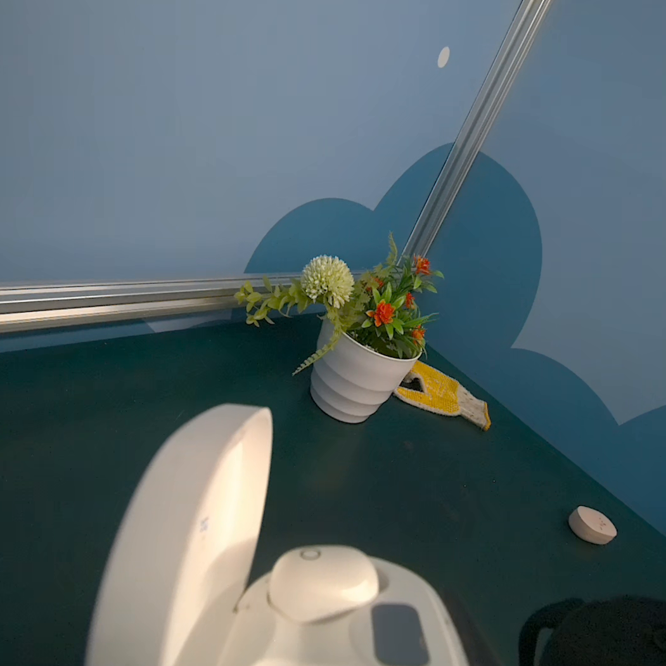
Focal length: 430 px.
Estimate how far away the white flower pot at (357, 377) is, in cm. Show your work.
Physical span ≈ 9.4 cm
Opposite edges: (334, 348), (386, 400)
Span in the image = √((386 − 334)² + (400 − 348)²) = 74 px
Distance = focal length × physical span ÷ span in the image = 430 × 9.4 ÷ 74 = 54.6 cm
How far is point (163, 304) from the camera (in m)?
0.47
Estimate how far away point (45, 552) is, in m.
0.31
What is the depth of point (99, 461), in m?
0.38
